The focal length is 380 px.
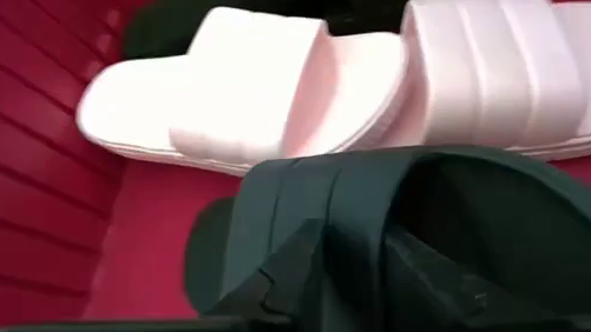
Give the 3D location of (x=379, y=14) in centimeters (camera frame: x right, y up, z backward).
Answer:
(5.7, 10.3, -25.7)

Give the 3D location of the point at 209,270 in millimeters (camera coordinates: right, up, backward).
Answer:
(-49, -59, -218)

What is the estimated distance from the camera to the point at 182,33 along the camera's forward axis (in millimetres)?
297

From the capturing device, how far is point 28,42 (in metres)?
0.269

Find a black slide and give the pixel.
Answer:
(401, 223)

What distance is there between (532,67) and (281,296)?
0.176 m

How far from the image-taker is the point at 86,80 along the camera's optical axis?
30.6 cm

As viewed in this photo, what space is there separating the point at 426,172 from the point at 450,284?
0.060 meters

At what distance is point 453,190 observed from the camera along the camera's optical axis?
12.0cm

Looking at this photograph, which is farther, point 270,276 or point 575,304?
point 575,304

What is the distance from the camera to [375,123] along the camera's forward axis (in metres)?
0.187

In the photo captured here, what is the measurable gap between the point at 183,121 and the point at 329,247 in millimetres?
144

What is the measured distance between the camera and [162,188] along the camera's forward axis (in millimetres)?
296

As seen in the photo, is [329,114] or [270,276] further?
[329,114]

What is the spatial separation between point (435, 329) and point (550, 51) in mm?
172

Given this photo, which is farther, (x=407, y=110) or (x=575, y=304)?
(x=407, y=110)

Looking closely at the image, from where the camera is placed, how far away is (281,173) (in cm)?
12.4

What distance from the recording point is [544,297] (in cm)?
11.2
